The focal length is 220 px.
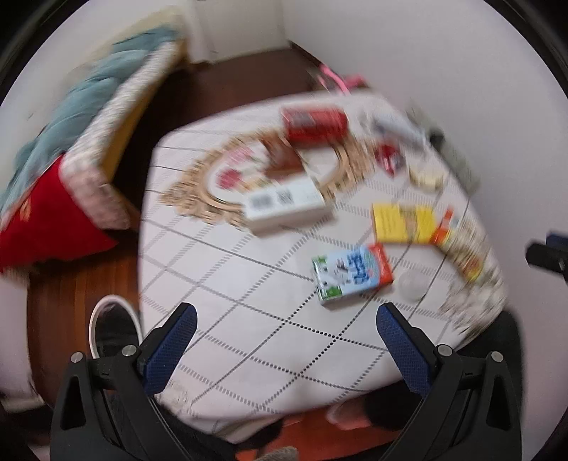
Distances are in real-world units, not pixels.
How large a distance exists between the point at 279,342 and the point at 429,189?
12.82 inches

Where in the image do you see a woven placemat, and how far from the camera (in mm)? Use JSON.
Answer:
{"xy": [199, 192], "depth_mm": 332}

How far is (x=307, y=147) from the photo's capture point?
1.154 ft

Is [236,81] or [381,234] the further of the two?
[236,81]

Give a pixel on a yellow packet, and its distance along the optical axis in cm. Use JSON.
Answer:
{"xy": [405, 223], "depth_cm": 26.5}

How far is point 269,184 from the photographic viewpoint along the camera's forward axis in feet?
1.066

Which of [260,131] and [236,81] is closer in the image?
[260,131]

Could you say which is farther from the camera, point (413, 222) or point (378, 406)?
point (378, 406)

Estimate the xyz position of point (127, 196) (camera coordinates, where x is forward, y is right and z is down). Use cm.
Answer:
(94.1, -86.6, -24.0)

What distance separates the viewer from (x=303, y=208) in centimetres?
26.5

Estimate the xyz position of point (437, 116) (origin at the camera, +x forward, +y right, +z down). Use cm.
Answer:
(55.0, 54.5, -45.0)

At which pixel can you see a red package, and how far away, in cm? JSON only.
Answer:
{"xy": [314, 126], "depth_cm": 30.9}

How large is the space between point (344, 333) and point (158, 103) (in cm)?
213.8

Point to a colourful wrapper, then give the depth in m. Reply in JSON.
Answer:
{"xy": [462, 252], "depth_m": 0.226}

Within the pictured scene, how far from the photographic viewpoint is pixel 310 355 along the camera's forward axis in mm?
221

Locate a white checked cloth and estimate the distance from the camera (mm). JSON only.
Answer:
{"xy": [220, 284], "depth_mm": 266}

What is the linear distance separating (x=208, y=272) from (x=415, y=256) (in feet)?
0.910

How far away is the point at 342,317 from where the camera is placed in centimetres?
23.6

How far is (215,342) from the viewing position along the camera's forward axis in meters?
0.236

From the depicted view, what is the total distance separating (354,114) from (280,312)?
41.0 cm

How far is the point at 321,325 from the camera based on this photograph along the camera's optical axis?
9.25 inches

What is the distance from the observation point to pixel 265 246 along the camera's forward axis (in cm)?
28.2

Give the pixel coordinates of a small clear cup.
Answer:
(412, 284)
